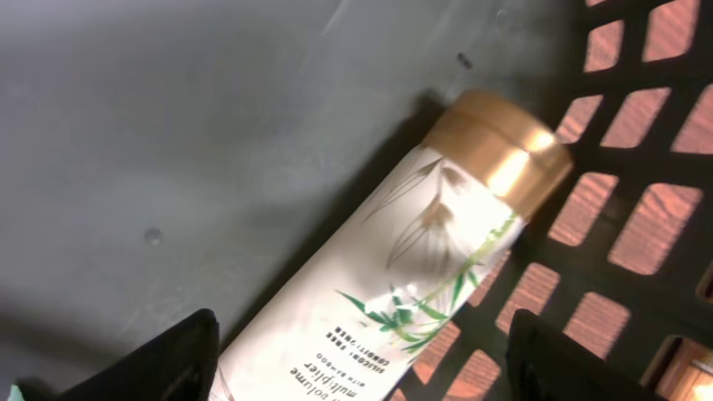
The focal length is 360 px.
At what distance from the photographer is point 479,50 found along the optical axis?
17.2cm

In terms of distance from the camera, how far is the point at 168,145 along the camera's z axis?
14.6cm

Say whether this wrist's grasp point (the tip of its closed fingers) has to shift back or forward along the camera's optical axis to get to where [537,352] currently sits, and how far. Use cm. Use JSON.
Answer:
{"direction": "back", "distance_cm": 2.2}

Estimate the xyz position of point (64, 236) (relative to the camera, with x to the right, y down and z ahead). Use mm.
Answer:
(-118, 14, 144)

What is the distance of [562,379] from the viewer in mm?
64

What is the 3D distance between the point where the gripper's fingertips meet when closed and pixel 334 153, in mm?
89

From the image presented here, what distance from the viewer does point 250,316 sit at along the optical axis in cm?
16.8

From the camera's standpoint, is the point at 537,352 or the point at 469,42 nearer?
the point at 537,352

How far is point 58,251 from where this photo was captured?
0.144 m

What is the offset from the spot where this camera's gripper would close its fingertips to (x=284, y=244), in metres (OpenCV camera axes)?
(-0.032, -0.014, 0.070)

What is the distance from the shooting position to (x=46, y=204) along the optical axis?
140 mm

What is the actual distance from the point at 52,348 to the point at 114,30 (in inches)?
5.19

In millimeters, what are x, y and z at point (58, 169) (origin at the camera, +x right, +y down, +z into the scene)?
(-116, -12, 139)

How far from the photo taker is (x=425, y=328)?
0.140 metres

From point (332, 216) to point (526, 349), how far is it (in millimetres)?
107

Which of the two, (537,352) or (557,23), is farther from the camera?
(557,23)

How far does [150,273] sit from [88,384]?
103 millimetres

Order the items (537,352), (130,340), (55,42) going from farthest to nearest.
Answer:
(130,340)
(55,42)
(537,352)

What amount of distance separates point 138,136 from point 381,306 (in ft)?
0.382

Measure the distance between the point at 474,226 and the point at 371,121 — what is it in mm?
66

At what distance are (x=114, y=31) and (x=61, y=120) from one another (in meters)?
0.039

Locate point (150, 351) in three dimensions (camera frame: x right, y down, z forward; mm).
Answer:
(-41, 30, 71)

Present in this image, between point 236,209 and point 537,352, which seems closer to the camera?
point 537,352

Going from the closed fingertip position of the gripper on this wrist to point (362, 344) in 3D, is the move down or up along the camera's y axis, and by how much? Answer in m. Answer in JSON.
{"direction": "down", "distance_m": 0.020}

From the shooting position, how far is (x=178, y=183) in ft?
0.490

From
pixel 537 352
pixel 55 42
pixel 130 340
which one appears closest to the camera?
pixel 537 352

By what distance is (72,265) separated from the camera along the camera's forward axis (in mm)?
146
